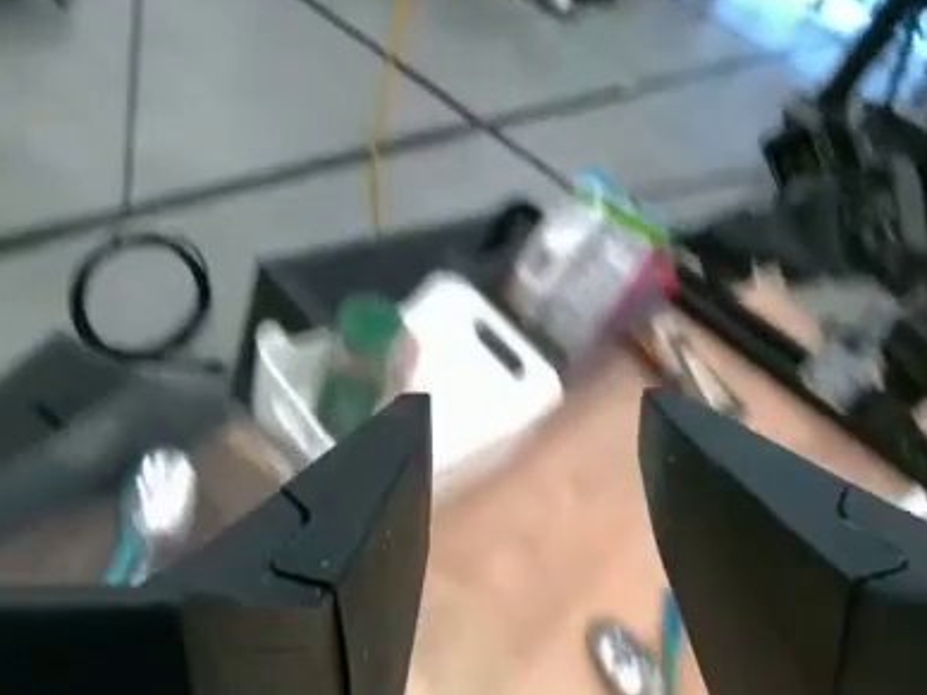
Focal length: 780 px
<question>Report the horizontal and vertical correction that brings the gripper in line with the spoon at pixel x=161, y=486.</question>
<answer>left: 7.4 inches, down: 8.5 inches</answer>
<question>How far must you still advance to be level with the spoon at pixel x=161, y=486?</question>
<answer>~11.5 inches</answer>
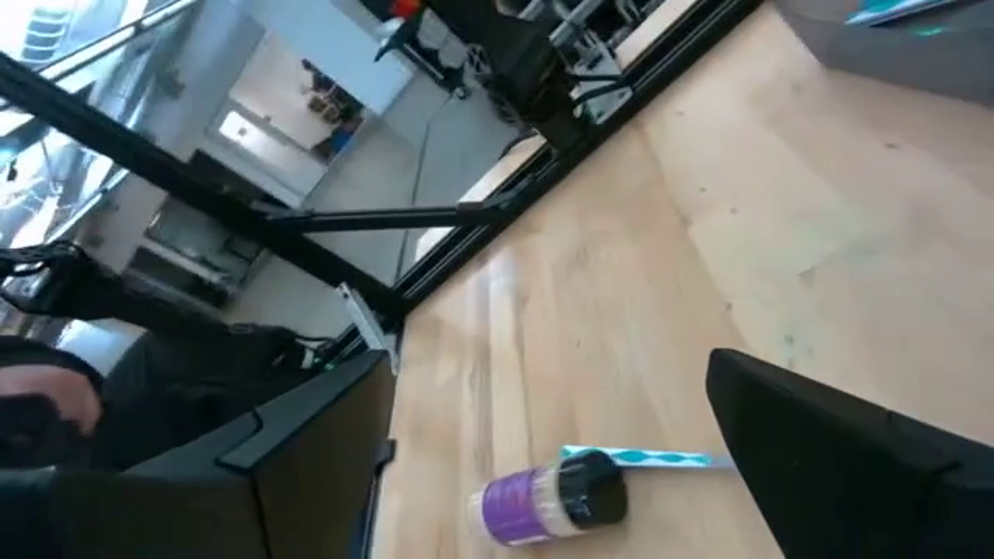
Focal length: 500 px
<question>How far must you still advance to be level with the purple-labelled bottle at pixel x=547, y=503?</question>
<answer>~5.9 inches</answer>
